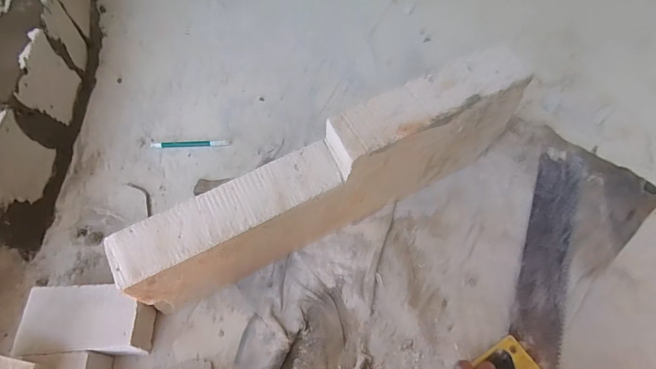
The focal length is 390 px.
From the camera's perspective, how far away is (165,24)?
0.893 meters

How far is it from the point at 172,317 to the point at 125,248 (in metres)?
0.162

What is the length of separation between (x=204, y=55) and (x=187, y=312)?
549 millimetres

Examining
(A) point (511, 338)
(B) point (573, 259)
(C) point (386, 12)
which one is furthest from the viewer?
(C) point (386, 12)

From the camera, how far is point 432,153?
1.916 ft

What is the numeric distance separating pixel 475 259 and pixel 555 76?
46.7cm

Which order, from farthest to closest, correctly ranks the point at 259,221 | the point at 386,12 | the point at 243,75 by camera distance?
the point at 386,12, the point at 243,75, the point at 259,221

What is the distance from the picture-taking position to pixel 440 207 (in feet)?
2.178

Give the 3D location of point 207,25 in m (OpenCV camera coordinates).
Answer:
(-0.280, -0.368, 0.895)

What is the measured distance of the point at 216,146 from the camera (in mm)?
733

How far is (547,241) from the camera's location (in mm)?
630

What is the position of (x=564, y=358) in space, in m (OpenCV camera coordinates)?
(0.319, 0.234, 0.542)

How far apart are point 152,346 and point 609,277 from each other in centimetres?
68.5

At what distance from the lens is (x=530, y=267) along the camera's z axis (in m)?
0.604

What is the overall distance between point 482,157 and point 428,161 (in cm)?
16.6

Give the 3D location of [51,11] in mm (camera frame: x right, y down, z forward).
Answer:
(-516, -323, 715)

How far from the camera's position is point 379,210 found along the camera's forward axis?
0.658m

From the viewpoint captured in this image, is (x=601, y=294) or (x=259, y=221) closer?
(x=259, y=221)

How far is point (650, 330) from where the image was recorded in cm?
56.4

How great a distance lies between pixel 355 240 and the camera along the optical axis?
63.9 centimetres

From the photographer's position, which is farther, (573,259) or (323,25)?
(323,25)

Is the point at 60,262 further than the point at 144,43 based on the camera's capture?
No

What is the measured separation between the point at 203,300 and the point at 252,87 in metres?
0.437
